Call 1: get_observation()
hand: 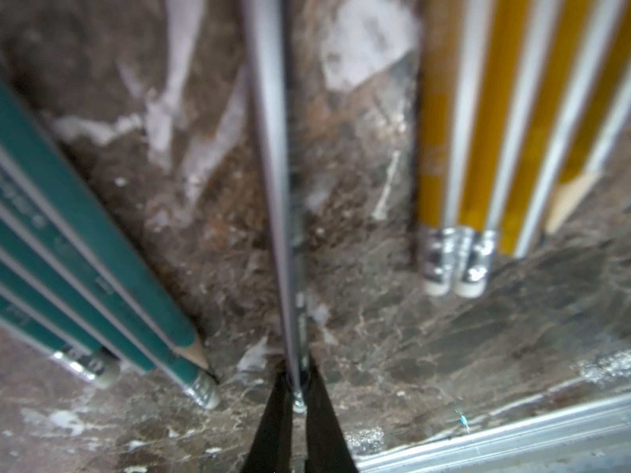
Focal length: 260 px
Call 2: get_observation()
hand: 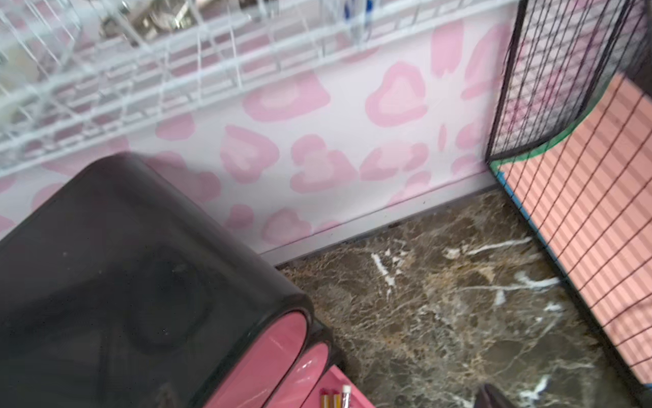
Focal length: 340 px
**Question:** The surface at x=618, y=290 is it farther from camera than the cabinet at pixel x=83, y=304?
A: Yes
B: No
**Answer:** A

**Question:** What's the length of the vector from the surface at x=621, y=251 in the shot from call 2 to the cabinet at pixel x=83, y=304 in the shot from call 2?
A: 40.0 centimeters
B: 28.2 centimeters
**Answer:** A

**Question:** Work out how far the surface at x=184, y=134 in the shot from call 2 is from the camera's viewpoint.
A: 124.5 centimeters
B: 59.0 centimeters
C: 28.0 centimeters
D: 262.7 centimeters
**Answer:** C

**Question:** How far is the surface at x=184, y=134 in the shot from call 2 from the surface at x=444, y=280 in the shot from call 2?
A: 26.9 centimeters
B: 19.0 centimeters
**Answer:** A

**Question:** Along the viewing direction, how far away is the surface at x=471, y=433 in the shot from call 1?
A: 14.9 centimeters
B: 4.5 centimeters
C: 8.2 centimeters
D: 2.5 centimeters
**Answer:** A

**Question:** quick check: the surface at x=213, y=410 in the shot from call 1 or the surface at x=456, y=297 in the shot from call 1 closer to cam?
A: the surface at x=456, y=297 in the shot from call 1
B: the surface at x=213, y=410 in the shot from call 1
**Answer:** A

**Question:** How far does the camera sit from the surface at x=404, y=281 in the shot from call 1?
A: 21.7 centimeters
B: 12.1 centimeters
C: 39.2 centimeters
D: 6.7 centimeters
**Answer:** D

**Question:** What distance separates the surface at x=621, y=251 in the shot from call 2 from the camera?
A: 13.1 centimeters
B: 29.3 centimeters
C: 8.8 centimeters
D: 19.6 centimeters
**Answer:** B

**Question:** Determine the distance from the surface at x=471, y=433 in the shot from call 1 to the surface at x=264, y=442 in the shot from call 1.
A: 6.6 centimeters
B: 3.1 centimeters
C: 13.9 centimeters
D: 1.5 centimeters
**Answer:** C

